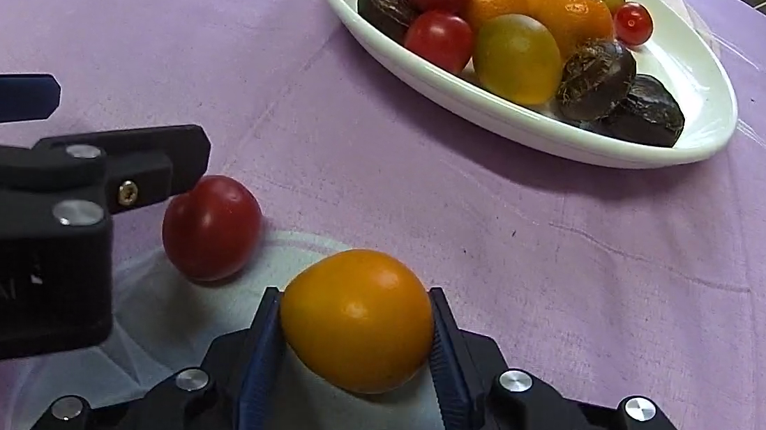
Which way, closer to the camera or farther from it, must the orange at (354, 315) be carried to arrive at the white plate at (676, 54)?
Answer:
Farther
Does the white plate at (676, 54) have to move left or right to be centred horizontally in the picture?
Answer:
Left
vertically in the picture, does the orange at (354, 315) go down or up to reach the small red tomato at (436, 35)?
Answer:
Up
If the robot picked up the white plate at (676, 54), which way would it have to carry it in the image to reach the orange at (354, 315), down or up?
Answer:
Down
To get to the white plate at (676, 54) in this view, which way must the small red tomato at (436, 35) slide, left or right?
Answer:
Right
